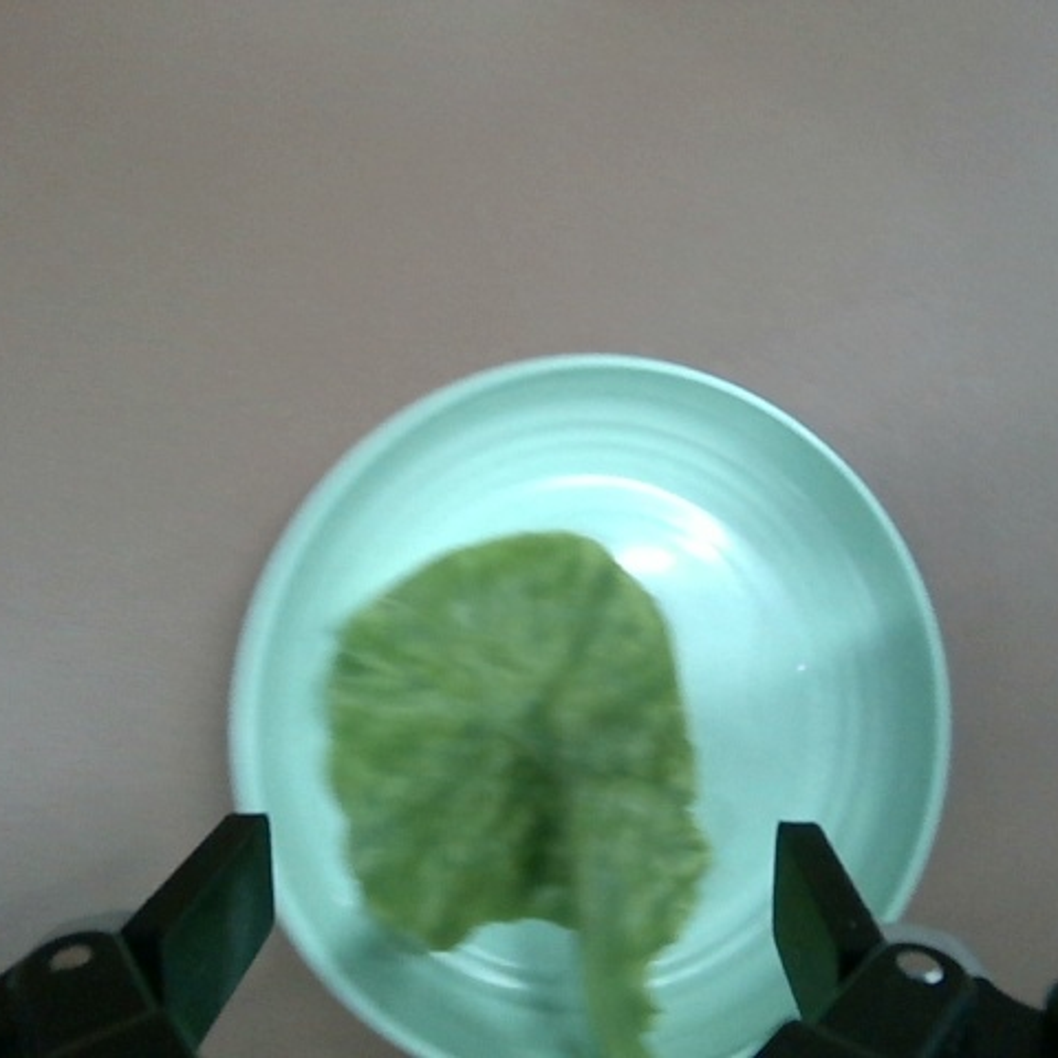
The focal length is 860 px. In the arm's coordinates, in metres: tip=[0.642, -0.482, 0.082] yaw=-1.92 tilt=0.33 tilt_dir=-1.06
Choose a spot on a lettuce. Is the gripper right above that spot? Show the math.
Lettuce: at (514, 741)
Where the gripper would land: (486, 810)
Gap right in the image ≈ 0.007 m
Gap up in the image ≈ 0.018 m
Image right, in the arm's axes = (cos(yaw), sin(yaw)) = (cos(-1.92), sin(-1.92)) = (-0.342, -0.940)
Image up, in the arm's axes = (-sin(yaw), cos(yaw)) = (0.940, -0.342)
Move = gap right · image right + gap up · image up = 0.007 · (-0.342, -0.940) + 0.018 · (0.940, -0.342) = (0.015, -0.013) m
New position = tip + move = (0.642, -0.482) + (0.015, -0.013) = (0.657, -0.495) m
Length of the move = √(0.015² + (-0.013)²) = 0.01985 m
Lined up (within 0.02 m)? 0.01985 < 0.02, so yes
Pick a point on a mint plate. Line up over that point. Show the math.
Mint plate: at (847, 660)
Where the gripper would land: (486, 810)
Gap right in the image ≈ 0.117 m
Gap up in the image ≈ 0.038 m
Image right, in the arm's axes = (cos(yaw), sin(yaw)) = (cos(-1.92), sin(-1.92)) = (-0.342, -0.940)
Image up, in the arm's axes = (-sin(yaw), cos(yaw)) = (0.940, -0.342)
Move = gap right · image right + gap up · image up = 0.117 · (-0.342, -0.940) + 0.038 · (0.940, -0.342) = (-0.004, -0.123) m
New position = tip + move = (0.642, -0.482) + (-0.004, -0.123) = (0.638, -0.605) m
Length of the move = √((-0.004)² + (-0.123)²) = 0.123 m
Lined up already (within 0.02 m)? 0.123 ≥ 0.02, so no
